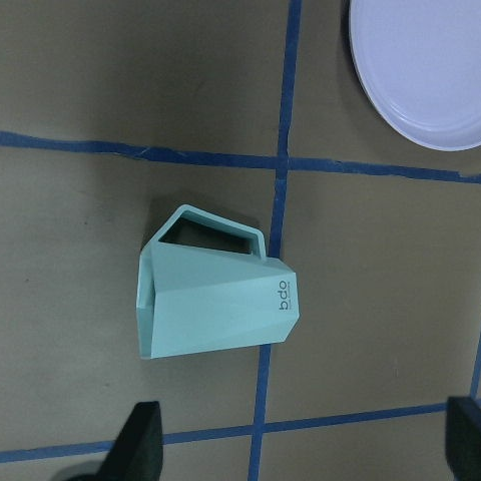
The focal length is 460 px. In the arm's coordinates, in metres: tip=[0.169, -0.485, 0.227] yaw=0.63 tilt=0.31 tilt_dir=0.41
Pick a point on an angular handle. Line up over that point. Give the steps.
Angular handle: at (189, 212)
Going straight down, the gripper lands at: (216, 291)
Gap right in the picture ≈ -0.007 m
Gap up in the picture ≈ 0.046 m
Picture right, in the arm's axes = (cos(yaw), sin(yaw)) = (cos(0.63), sin(0.63)) = (0.808, 0.589)
Picture up, in the arm's axes = (-sin(yaw), cos(yaw)) = (-0.589, 0.808)
Move = gap right × picture right + gap up × picture up = -0.007 × (0.808, 0.589) + 0.046 × (-0.589, 0.808) = (-0.033, 0.033) m
Goal = tip + move = (0.169, -0.485) + (-0.033, 0.033) = (0.136, -0.452) m
Length of the move = √((-0.033)² + 0.033²) = 0.047 m
Already lined up (within 0.02 m)? 0.047 ≥ 0.02, so no
